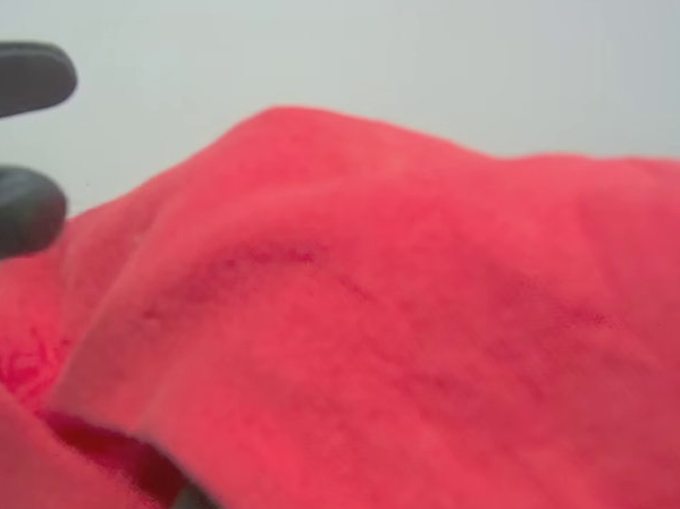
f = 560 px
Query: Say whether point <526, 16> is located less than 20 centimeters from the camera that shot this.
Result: Nope.
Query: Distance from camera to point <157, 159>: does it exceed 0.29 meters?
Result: Yep.
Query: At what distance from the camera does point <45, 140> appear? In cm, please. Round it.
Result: Depth: 64 centimeters.
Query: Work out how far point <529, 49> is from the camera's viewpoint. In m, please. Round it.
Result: It's roughly 0.49 meters from the lens.
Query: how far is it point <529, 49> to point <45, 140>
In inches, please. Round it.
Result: My estimate is 21 inches.
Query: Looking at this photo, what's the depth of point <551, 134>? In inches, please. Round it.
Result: The depth is 20 inches.
